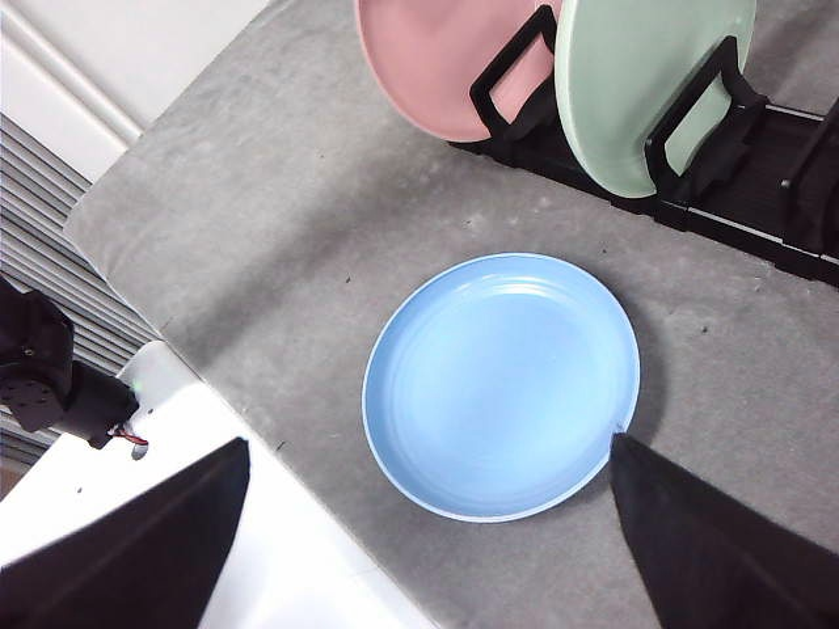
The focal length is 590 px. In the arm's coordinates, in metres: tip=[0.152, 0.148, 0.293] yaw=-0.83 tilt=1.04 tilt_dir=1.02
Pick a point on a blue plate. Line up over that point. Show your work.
Blue plate: at (502, 379)
Where the gripper would land: (636, 625)
Gap right in the picture ≈ -0.061 m
Gap up in the picture ≈ 0.157 m
Picture right, in the arm's axes = (cos(yaw), sin(yaw)) = (cos(-0.83), sin(-0.83)) = (0.675, -0.738)
Picture up, in the arm's axes = (-sin(yaw), cos(yaw)) = (0.738, 0.675)
Move = gap right × picture right + gap up × picture up = -0.061 × (0.675, -0.738) + 0.157 × (0.738, 0.675) = (0.075, 0.151) m
New position = tip + move = (0.152, 0.148) + (0.075, 0.151) = (0.227, 0.299) m
Distance to move = √(0.075² + 0.151²) = 0.169 m
Lined up before the move (within 0.02 m)? 0.169 ≥ 0.02, so no
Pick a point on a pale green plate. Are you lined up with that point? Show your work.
Pale green plate: at (627, 53)
Where the gripper would land: (636, 625)
Gap right in the picture ≈ 0.072 m
Gap up in the picture ≈ 0.313 m
Picture right, in the arm's axes = (cos(yaw), sin(yaw)) = (cos(-0.83), sin(-0.83)) = (0.675, -0.738)
Picture up, in the arm's axes = (-sin(yaw), cos(yaw)) = (0.738, 0.675)
Move = gap right × picture right + gap up × picture up = 0.072 × (0.675, -0.738) + 0.313 × (0.738, 0.675) = (0.280, 0.158) m
New position = tip + move = (0.152, 0.148) + (0.280, 0.158) = (0.432, 0.306) m
Distance to move = √(0.280² + 0.158²) = 0.322 m
Lined up (within 0.02 m)? 0.322 ≥ 0.02, so no
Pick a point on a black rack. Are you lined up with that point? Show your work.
Black rack: at (755, 190)
Where the gripper would land: (636, 625)
Gap right in the picture ≈ 0.134 m
Gap up in the picture ≈ 0.265 m
Picture right, in the arm's axes = (cos(yaw), sin(yaw)) = (cos(-0.83), sin(-0.83)) = (0.675, -0.738)
Picture up, in the arm's axes = (-sin(yaw), cos(yaw)) = (0.738, 0.675)
Move = gap right × picture right + gap up × picture up = 0.134 × (0.675, -0.738) + 0.265 × (0.738, 0.675) = (0.286, 0.080) m
New position = tip + move = (0.152, 0.148) + (0.286, 0.080) = (0.438, 0.228) m
Distance to move = √(0.286² + 0.080²) = 0.297 m
Lined up (within 0.02 m)? 0.297 ≥ 0.02, so no
